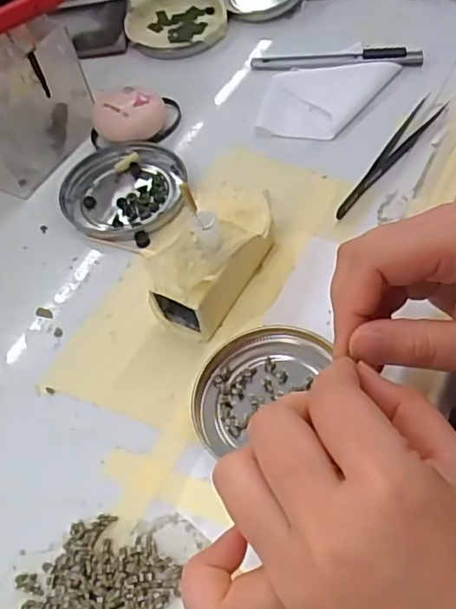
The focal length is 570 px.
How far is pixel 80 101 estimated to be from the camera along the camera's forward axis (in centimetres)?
45.2

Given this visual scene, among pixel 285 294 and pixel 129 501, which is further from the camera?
pixel 285 294

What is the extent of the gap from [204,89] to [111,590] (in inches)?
13.29

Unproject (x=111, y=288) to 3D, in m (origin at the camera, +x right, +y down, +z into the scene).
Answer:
(-0.066, -0.008, 0.346)

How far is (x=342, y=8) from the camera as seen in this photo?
47.4 cm

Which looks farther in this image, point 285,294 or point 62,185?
point 62,185

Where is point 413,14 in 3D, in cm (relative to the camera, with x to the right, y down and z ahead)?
(14.9, -23.0, 45.6)

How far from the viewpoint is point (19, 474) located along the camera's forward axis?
29.1 cm

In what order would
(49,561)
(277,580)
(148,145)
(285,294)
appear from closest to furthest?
(277,580) → (49,561) → (285,294) → (148,145)

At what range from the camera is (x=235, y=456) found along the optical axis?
0.605 feet

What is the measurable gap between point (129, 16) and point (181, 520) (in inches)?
15.79

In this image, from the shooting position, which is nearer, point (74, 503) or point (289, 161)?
point (74, 503)

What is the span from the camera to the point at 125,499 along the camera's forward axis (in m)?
0.273

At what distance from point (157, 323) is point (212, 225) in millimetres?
67

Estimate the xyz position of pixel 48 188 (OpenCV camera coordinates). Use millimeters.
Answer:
(-115, -74, 401)

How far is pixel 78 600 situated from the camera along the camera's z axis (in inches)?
9.65

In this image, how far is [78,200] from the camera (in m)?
0.392

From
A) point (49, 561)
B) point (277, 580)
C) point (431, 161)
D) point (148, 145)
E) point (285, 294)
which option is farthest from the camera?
point (148, 145)

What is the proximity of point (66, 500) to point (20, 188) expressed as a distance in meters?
0.215

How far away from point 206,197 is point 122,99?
0.412 feet

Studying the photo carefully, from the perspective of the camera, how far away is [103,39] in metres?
0.487

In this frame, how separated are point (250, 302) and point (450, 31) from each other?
11.38 inches

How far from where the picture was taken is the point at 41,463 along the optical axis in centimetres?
29.2
